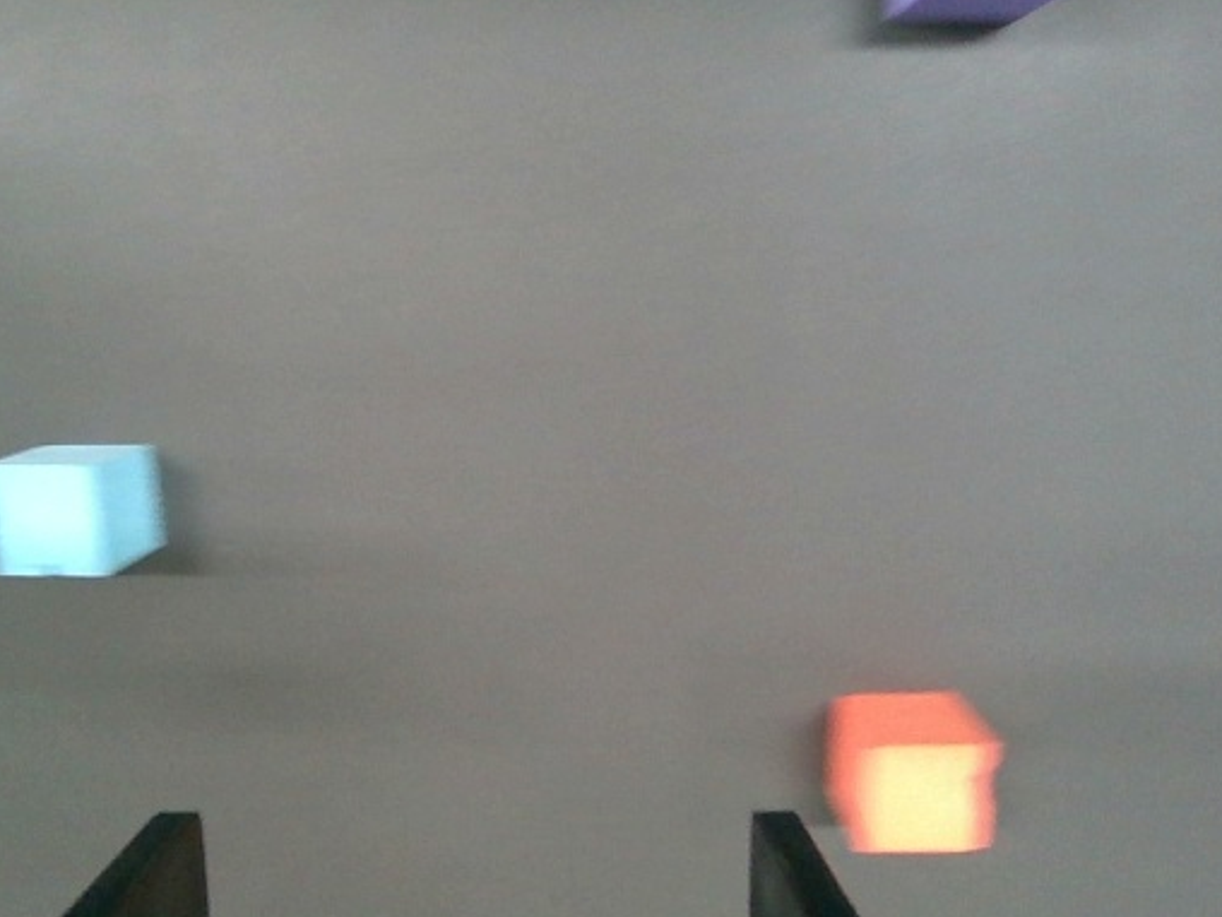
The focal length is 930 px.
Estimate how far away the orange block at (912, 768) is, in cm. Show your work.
Real span ≈ 8.8 cm
Edge pixels: (912, 691), (912, 853)
Span in the image = 853 − 691 = 162 px
Distance = focal length × real span / span in the image = 930 × 8.8 / 162 = 50.5 cm
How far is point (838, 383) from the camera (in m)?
0.493
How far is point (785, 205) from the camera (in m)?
0.472
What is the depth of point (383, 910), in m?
0.594
